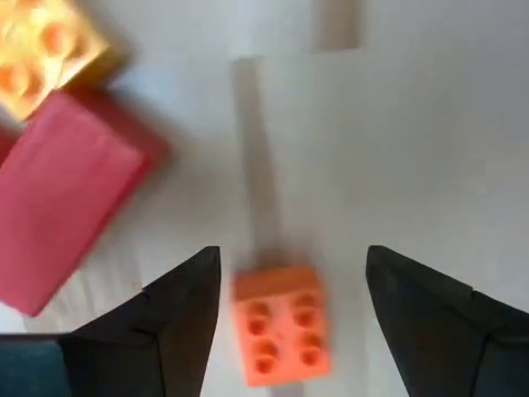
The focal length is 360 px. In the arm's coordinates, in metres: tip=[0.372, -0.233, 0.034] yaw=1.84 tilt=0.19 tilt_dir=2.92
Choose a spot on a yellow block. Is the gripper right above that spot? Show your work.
Yellow block: pixel (20, 44)
Going straight down, the gripper lands at: (281, 240)
Offset right in the image ≈ -0.072 m
Offset up in the image ≈ 0.061 m
Image right, in the arm's axes = (cos(yaw), sin(yaw)) = (cos(1.84), sin(1.84)) = (-0.266, 0.964)
Image up, in the arm's axes = (-sin(yaw), cos(yaw)) = (-0.964, -0.266)
Move = offset right · image right + offset up · image up = -0.072 · (-0.266, 0.964) + 0.061 · (-0.964, -0.266) = (-0.040, -0.086) m
Target = tip + move = (0.372, -0.233) + (-0.040, -0.086) = (0.332, -0.319) m
Length of the move = √((-0.040)² + (-0.086)²) = 0.095 m
Lined up (within 0.02 m)? 0.095 ≥ 0.02, so no
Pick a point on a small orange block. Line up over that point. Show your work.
Small orange block: pixel (279, 324)
Going straight down, the gripper lands at: (281, 240)
Offset right in the image ≈ -0.003 m
Offset up in the image ≈ -0.025 m
Image right, in the arm's axes = (cos(yaw), sin(yaw)) = (cos(1.84), sin(1.84)) = (-0.266, 0.964)
Image up, in the arm's axes = (-sin(yaw), cos(yaw)) = (-0.964, -0.266)
Move = offset right · image right + offset up · image up = -0.003 · (-0.266, 0.964) + (-0.025) · (-0.964, -0.266) = (0.025, 0.004) m
Target = tip + move = (0.372, -0.233) + (0.025, 0.004) = (0.397, -0.229) m
Length of the move = √(0.025² + 0.004²) = 0.025 m
Lined up already (within 0.02 m)? 0.025 ≥ 0.02, so no
